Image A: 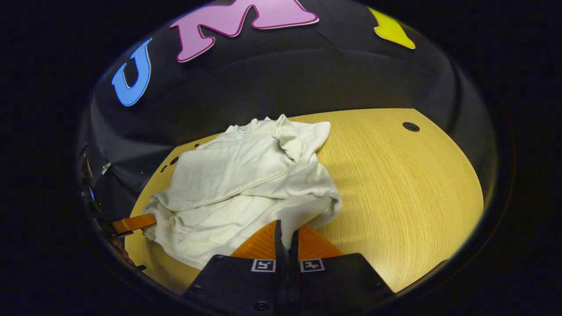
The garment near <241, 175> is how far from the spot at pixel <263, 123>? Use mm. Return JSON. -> {"estimate_mm": 246}
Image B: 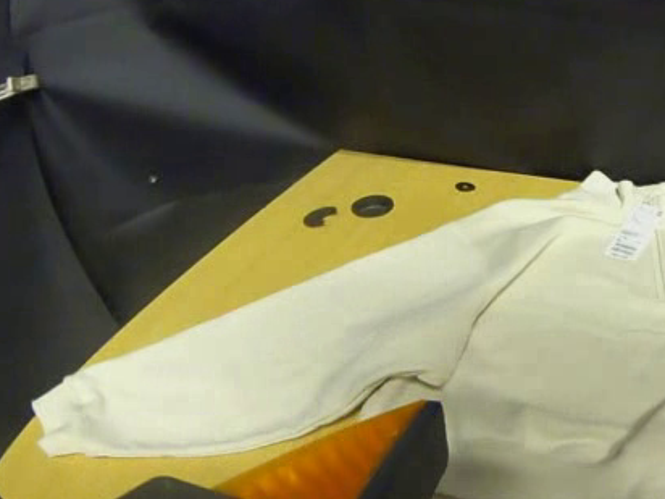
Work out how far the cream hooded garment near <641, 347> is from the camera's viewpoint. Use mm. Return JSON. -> {"estimate_mm": 378}
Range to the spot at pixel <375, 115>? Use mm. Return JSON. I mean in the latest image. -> {"estimate_mm": 679}
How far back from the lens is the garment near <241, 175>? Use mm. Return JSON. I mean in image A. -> {"estimate_mm": 296}
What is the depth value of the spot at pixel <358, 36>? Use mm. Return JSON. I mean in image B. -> {"estimate_mm": 581}
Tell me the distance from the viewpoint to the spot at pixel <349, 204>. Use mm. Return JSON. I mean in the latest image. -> {"estimate_mm": 695}
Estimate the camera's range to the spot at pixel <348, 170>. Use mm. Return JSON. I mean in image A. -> {"estimate_mm": 248}
